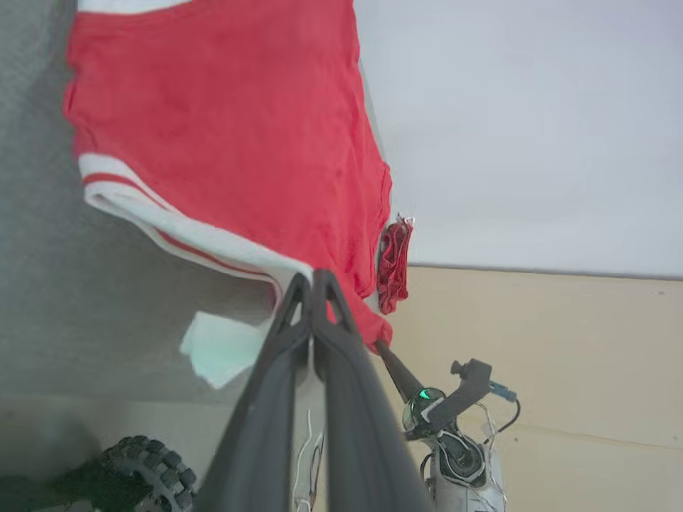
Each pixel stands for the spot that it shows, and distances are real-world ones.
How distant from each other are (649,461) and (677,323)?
0.428m

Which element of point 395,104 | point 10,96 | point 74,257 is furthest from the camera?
point 395,104

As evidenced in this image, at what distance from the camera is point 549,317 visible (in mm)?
1204

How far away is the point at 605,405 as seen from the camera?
1.096 m

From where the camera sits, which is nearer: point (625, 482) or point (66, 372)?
point (66, 372)

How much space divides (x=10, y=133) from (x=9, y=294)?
7.0 centimetres

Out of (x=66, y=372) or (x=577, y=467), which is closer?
(x=66, y=372)

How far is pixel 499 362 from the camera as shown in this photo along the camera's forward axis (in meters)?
1.183

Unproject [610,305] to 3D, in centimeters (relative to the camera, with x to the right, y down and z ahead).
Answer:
(86.9, 16.1, 117.7)

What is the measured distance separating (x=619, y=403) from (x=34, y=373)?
142.7 cm

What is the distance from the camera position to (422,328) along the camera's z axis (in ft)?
4.157

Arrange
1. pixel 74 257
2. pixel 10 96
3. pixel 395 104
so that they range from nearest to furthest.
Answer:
pixel 10 96, pixel 74 257, pixel 395 104

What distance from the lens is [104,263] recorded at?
0.586 ft

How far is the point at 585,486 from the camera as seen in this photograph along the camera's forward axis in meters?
1.039

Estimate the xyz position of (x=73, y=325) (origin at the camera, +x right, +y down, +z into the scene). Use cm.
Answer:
(-14.5, 3.7, 17.0)

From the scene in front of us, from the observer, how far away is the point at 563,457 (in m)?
1.074

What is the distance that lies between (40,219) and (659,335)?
1517mm

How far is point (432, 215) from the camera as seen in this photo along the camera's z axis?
1.132m

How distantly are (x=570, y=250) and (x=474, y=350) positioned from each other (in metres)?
0.437

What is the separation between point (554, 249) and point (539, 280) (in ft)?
0.434

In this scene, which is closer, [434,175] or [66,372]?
[66,372]

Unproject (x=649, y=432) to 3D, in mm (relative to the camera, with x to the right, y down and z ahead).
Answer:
(917, 525, 1054)

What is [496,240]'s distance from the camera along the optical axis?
1173mm
